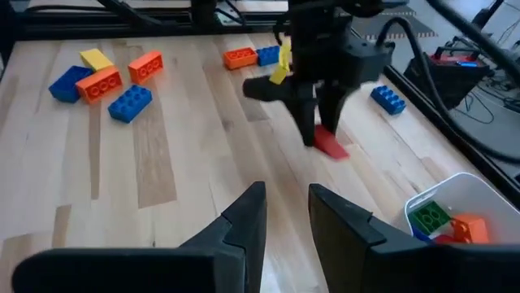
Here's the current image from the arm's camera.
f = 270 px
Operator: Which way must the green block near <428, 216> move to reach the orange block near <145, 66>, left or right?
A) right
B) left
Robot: B
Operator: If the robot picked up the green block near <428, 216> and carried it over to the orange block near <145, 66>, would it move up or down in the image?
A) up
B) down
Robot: A
